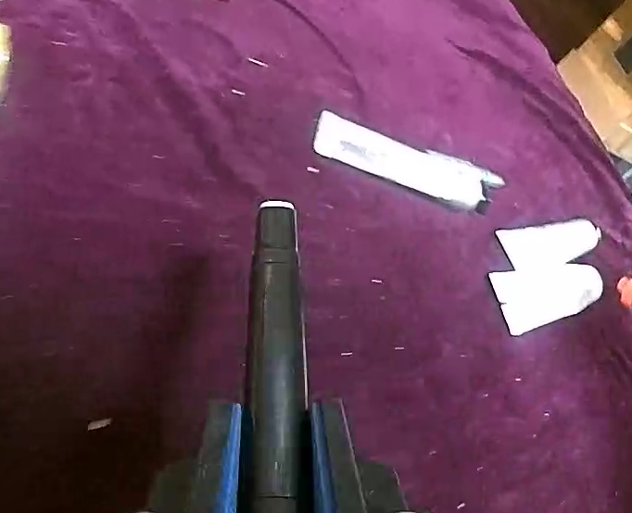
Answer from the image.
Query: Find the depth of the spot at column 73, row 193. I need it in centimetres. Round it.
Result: 23 centimetres
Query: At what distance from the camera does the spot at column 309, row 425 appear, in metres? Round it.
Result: 0.12 metres
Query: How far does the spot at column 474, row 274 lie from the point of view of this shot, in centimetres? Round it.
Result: 33 centimetres
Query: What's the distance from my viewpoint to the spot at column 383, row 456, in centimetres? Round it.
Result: 23 centimetres
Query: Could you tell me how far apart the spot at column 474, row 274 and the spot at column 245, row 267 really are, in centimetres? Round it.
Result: 15 centimetres
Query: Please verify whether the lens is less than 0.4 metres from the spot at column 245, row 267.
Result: yes
